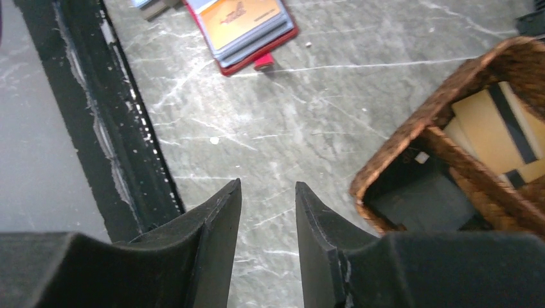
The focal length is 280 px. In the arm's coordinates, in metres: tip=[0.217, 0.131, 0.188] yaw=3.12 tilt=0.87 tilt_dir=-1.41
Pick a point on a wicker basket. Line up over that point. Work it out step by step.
Wicker basket: at (519, 201)
Going straight down, the gripper lands at: (306, 165)
Offset right in the image ≈ 0.177 m
Offset up in the image ≈ -0.022 m
Image right, in the arm's axes = (cos(yaw), sin(yaw)) = (cos(3.12), sin(3.12)) = (-1.000, 0.022)
Image up, in the arm's axes = (-sin(yaw), cos(yaw)) = (-0.022, -1.000)
Move = offset right × image right + offset up × image up = 0.177 × (-1.000, 0.022) + (-0.022) × (-0.022, -1.000) = (-0.177, 0.026) m
Goal = tip + move = (0.217, 0.131) + (-0.177, 0.026) = (0.040, 0.157) m
Length of the move = √((-0.177)² + 0.026²) = 0.179 m
Lined up before the move (within 0.02 m)? 0.179 ≥ 0.02, so no
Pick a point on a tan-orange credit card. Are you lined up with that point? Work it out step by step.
Tan-orange credit card: at (231, 16)
Going straight down, the gripper lands at: (306, 165)
Offset right in the image ≈ -0.083 m
Offset up in the image ≈ 0.172 m
Image right, in the arm's axes = (cos(yaw), sin(yaw)) = (cos(3.12), sin(3.12)) = (-1.000, 0.022)
Image up, in the arm's axes = (-sin(yaw), cos(yaw)) = (-0.022, -1.000)
Move = offset right × image right + offset up × image up = -0.083 × (-1.000, 0.022) + 0.172 × (-0.022, -1.000) = (0.079, -0.174) m
Goal = tip + move = (0.217, 0.131) + (0.079, -0.174) = (0.296, -0.043) m
Length of the move = √(0.079² + (-0.174)²) = 0.191 m
Lined up (within 0.02 m)? 0.191 ≥ 0.02, so no
